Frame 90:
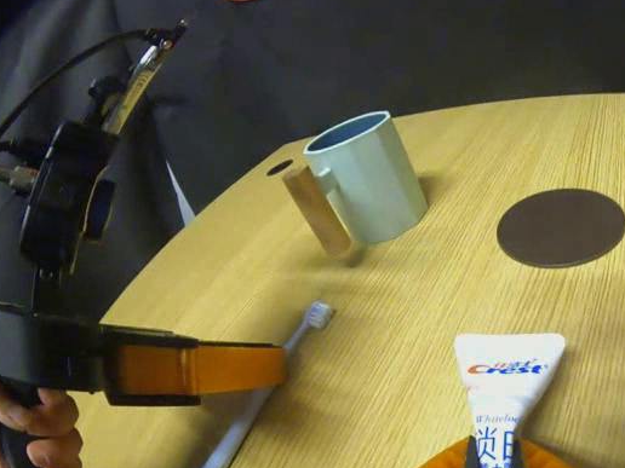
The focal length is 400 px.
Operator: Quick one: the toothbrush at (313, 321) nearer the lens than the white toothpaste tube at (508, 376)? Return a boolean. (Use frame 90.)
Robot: false
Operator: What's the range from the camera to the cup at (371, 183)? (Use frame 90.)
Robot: 284 mm
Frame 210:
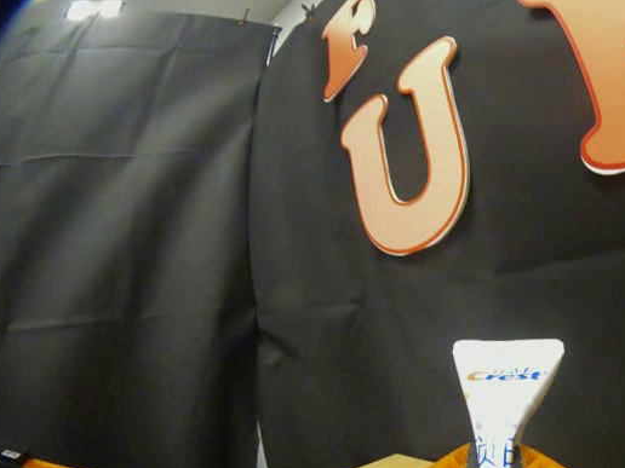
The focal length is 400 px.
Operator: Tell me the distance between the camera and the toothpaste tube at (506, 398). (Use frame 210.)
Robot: 126 mm
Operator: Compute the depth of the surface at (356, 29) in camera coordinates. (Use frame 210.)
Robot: 706 mm
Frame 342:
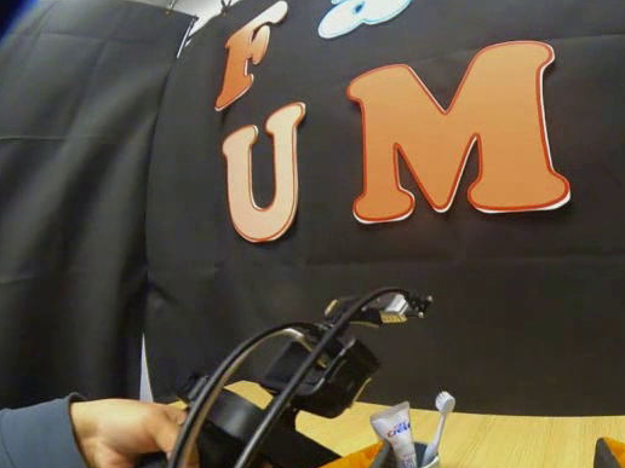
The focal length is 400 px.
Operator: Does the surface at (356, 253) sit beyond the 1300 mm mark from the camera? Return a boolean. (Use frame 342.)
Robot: false
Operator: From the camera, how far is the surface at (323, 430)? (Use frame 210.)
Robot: 648 mm
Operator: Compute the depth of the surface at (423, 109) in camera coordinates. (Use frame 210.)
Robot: 481 mm
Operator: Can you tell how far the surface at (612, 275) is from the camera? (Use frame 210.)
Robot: 252 mm
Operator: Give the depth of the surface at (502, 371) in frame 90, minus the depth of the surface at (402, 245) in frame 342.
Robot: -454 mm
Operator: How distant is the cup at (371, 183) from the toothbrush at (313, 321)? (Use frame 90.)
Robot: 118 mm
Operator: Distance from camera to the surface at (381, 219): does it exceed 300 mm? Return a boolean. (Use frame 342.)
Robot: true
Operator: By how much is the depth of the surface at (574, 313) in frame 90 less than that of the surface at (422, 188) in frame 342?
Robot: 405 mm
